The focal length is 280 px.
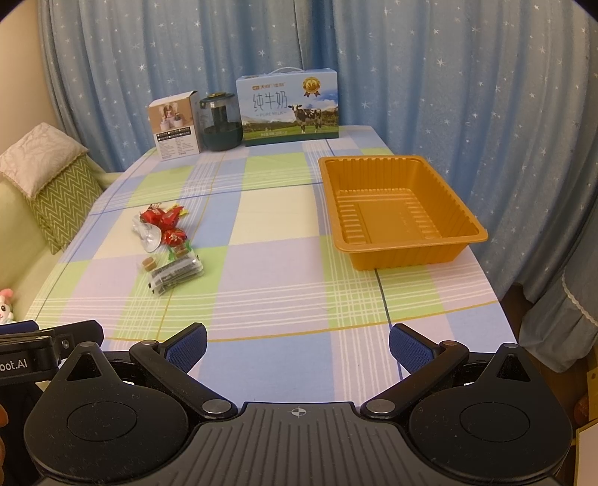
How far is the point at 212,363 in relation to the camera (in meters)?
0.295

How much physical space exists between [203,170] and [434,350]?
70.4 centimetres

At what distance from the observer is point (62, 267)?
43.7 cm

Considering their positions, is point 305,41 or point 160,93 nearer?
point 305,41

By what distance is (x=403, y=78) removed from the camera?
740mm

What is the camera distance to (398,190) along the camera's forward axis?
0.533 meters

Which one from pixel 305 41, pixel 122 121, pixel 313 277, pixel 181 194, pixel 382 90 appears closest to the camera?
pixel 313 277

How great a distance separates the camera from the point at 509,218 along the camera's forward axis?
92.9 cm

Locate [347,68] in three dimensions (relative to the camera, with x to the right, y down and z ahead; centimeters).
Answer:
(15.9, -61.9, 74.9)

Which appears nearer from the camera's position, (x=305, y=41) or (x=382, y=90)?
(x=305, y=41)

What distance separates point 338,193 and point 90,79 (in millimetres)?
1496

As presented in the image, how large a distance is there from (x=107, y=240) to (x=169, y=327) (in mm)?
305

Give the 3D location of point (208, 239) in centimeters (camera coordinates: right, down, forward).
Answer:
(-15.3, -3.3, 46.1)

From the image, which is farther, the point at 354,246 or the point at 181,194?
the point at 181,194

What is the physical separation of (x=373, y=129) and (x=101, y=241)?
894 mm

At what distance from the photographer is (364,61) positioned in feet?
2.439

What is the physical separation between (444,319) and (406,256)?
98mm

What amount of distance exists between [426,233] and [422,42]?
0.709m

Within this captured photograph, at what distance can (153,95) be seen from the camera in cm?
97.5

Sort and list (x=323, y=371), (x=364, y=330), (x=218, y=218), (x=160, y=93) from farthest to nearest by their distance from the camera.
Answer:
(x=160, y=93) > (x=218, y=218) > (x=364, y=330) > (x=323, y=371)

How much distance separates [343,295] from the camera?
0.357 meters

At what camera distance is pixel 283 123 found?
28.64 inches

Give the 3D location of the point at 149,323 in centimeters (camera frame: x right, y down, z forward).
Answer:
(-20.4, 8.8, 33.8)
